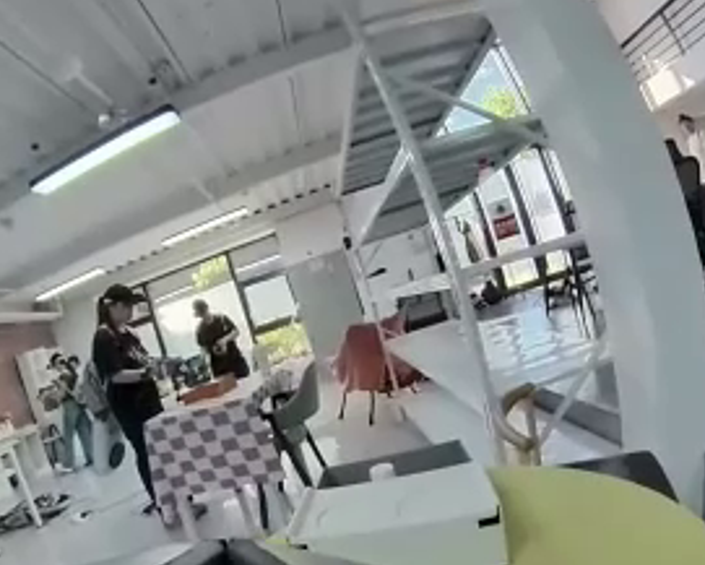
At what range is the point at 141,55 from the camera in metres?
2.16

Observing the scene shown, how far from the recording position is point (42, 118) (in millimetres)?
2125

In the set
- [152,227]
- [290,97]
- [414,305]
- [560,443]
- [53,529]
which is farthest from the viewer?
[414,305]

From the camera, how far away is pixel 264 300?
4.87 meters

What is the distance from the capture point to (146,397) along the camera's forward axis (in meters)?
2.13

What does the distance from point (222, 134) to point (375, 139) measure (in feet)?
6.31

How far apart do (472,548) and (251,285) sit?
4706 mm

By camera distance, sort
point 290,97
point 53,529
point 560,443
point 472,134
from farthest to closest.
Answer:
point 290,97
point 53,529
point 560,443
point 472,134

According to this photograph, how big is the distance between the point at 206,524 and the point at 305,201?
419.6 centimetres

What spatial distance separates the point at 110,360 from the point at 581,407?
2628 mm

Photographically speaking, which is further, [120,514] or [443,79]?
[120,514]

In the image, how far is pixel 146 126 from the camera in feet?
7.59

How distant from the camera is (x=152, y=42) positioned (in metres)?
2.10

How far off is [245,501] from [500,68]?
7291 mm

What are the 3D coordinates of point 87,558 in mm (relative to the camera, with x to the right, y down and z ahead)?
(-1537, 1697, 1645)

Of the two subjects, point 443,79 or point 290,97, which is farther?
point 290,97

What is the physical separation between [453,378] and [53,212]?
13.061 ft

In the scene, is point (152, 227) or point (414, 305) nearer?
point (152, 227)

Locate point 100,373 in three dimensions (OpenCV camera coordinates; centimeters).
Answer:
(-155.9, 54.9, 205.5)

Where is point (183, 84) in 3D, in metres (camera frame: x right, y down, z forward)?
(-1.161, -1.523, 2.640)

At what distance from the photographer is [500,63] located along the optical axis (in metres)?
6.52

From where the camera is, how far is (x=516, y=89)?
21.208ft

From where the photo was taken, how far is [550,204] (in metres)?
7.26
